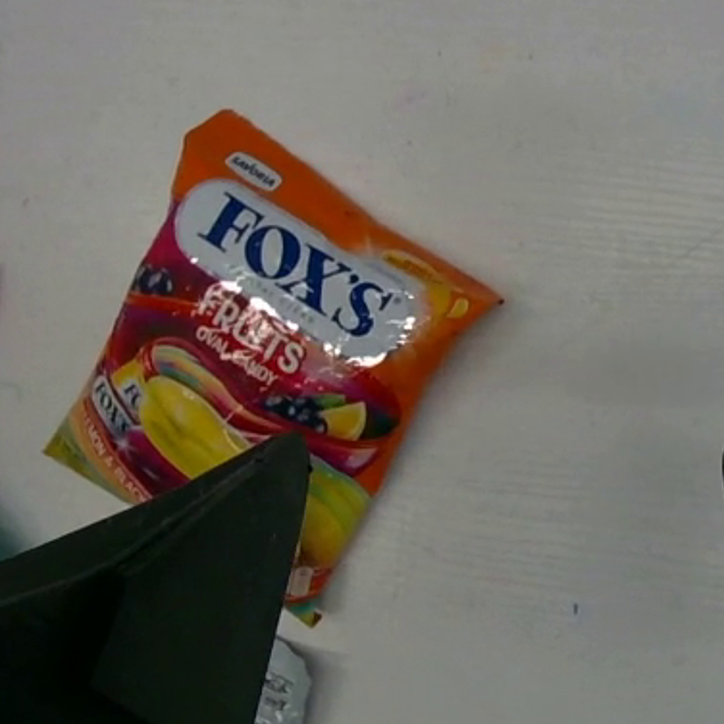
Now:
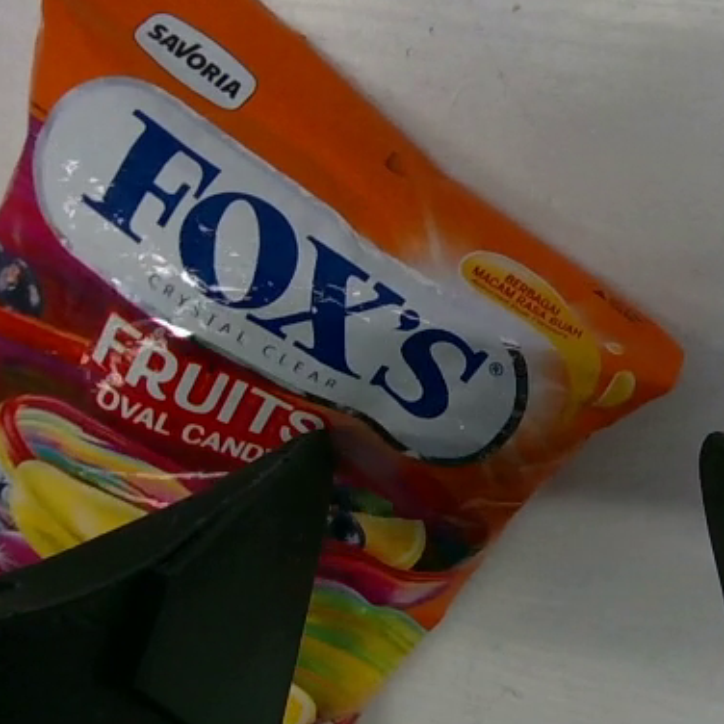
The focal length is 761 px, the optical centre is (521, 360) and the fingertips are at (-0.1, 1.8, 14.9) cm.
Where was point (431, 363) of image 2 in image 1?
[363, 302]
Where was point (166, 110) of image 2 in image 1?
[239, 192]
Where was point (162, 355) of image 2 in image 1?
[232, 307]
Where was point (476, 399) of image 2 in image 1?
[387, 320]
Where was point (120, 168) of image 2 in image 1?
[217, 218]
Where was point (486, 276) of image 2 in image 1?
[394, 259]
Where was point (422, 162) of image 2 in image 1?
[364, 215]
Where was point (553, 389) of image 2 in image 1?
[426, 309]
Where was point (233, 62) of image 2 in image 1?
[271, 171]
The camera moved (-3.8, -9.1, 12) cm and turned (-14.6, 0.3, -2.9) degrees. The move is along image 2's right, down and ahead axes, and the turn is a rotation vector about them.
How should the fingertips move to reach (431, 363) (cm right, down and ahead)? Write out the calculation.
Match in image 1: (363, 302)
Lens distortion: small
Corrected for the turn = (363, 302) rotated by (14.6, -0.3, 2.9) degrees = (358, 90)
Shift in y = 90 - 363 = -273 px
Pixels from centre = 90 - 360 = -270 px
Depth = (focal length * move down - pixels from centre * move ahead) / shift = (761 * (-9.1) - (-270) * 12) / (-273) = (-6925.1 - (-3240)) / (-273) = -3685.1 / (-273) = 13.5 cm
Right of the camera = (x - centre x) * depth / focal length = (431 - 521) * 13.5 / 761 = -1.6 cm
Down from the camera = (y - centre y) * depth / focal length = (363 - 360) * 13.5 / 761 = 0.1 cm
From the fingertips = (right, down, depth) - fingertips = (-1.6, 0.1, 13.5) - (-0.1, 1.8, 14.9) = (-1.5, -1.7, -1.4) cm
Would closing now pinch that exact spot? no
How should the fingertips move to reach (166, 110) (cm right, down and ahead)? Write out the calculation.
Match in image 1: (239, 192)
Lens distortion: small
Corrected for the turn = (239, 192) rotated by (14.6, -0.3, 2.9) degrees = (221, -46)
Shift in y = -46 - 110 = -156 px
Pixels from centre = -46 - 360 = -406 px
Depth = (focal length * move down - pixels from centre * move ahead) / shift = (761 * (-9.1) - (-406) * 12) / (-156) = (-6925.1 - (-4872)) / (-156) = -2053.1 / (-156) = 13.2 cm
Right of the camera = (x - centre x) * depth / focal length = (166 - 521) * 13.2 / 761 = -6.2 cm
Down from the camera = (y - centre y) * depth / focal length = (110 - 360) * 13.2 / 761 = -4.3 cm
From the fingertips = (right, down, depth) - fingertips = (-6.2, -4.3, 13.2) - (-0.1, 1.8, 14.9) = (-6.1, -6.1, -1.7) cm
Would closing now pinch that exact spot? no
